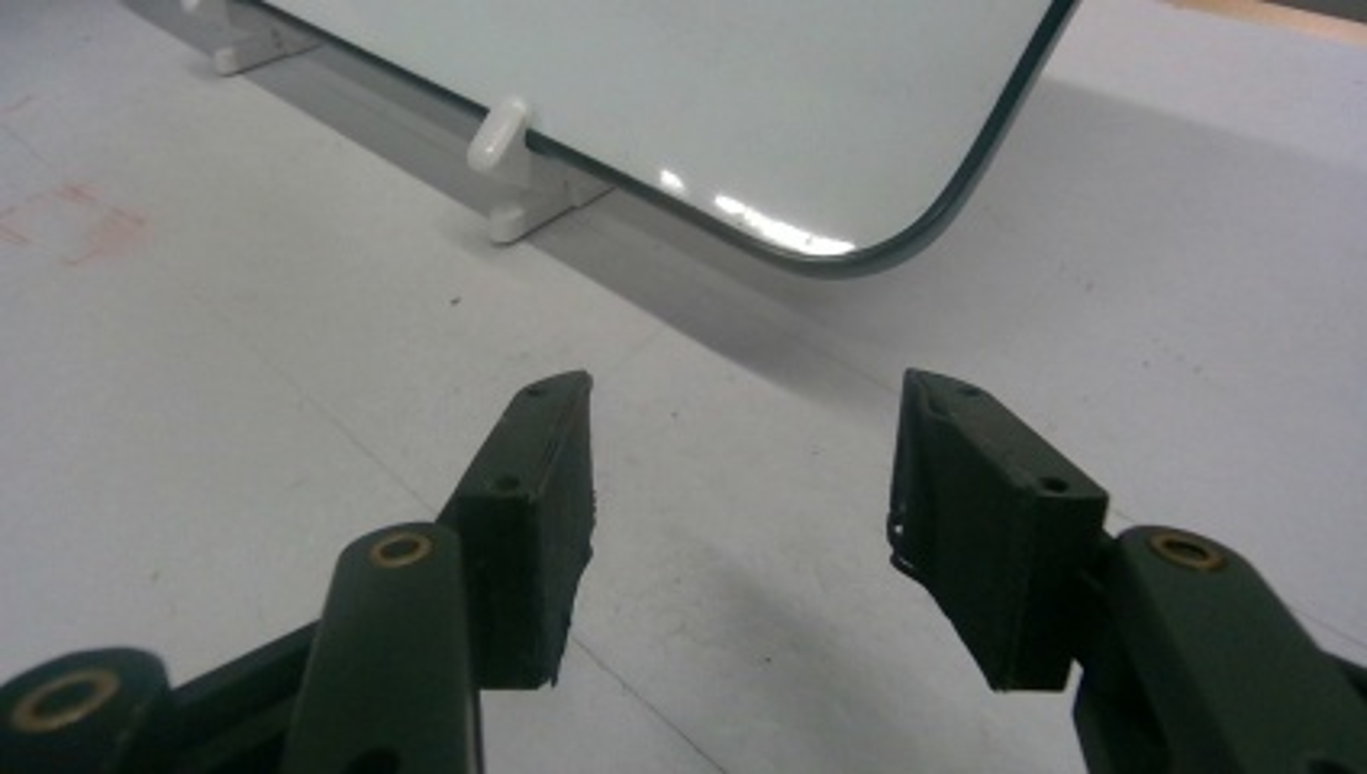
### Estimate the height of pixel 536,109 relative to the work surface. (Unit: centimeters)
Its height is 3.6 cm.

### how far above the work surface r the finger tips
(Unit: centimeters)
I'd estimate 4.2 cm.

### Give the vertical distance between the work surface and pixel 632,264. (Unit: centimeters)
It's 0.0 cm up.

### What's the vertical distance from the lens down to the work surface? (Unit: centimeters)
The camera is at 13.2 cm.

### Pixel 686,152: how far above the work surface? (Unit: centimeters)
Its height is 3.9 cm.

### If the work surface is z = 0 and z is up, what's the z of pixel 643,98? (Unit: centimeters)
It's 4.4 cm up.

